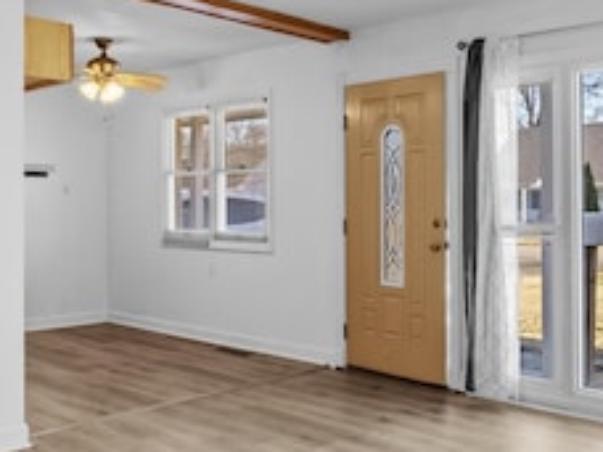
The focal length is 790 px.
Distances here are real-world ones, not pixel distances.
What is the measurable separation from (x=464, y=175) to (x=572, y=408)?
154 cm

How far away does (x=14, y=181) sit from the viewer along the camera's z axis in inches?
162

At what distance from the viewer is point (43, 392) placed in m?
5.27

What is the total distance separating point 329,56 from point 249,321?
88.9 inches

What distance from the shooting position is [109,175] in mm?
8198

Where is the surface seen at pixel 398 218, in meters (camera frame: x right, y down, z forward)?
(0.68, -0.06, 5.48)

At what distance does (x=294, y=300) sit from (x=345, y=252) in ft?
2.22

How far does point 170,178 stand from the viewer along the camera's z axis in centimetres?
753

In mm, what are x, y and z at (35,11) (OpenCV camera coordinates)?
(-1723, -1410, 5249)

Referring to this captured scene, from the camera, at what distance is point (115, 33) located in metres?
5.91

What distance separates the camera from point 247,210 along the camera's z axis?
22.8ft

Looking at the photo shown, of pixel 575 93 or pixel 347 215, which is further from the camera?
pixel 347 215

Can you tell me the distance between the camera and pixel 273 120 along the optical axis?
6.40 meters

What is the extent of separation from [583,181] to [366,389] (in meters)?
1.93

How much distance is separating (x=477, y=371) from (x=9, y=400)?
2.65m

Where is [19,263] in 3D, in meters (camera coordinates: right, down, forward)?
(-1.41, 0.18, 4.15)

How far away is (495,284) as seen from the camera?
4776 millimetres

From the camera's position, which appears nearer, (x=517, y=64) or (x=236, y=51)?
(x=517, y=64)

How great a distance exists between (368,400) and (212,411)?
949mm

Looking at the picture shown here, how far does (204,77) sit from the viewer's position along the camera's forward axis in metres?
7.04

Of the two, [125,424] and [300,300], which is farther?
[300,300]
